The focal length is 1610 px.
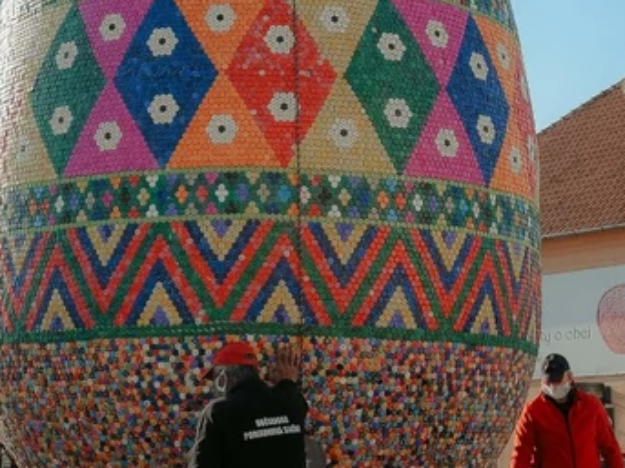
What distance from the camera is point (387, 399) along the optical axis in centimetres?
601

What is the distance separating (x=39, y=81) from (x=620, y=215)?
24.8m

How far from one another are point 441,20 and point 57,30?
1.54m

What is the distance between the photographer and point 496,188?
252 inches

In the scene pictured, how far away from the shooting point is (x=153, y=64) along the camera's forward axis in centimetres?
605

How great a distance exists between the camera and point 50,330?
612cm

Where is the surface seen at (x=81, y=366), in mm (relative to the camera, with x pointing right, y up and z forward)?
(-866, -496, 6036)

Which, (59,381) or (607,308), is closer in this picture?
(59,381)

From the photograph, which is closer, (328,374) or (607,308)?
(328,374)

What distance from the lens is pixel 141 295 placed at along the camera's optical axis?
5901 mm

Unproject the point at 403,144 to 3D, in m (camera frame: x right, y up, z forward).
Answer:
(0.35, 0.34, 6.08)

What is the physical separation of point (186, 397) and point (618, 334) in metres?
24.9

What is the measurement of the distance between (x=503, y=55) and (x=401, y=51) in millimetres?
669

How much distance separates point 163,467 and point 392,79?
66.9 inches

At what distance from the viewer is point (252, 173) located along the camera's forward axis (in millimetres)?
5906

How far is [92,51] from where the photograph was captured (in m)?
6.21

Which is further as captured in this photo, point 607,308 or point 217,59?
point 607,308

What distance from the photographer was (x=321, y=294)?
5.87m

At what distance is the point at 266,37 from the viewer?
6.02m

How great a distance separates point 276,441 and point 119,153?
126 centimetres

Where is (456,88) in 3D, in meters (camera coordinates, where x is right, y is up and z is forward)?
(0.57, 0.58, 6.33)
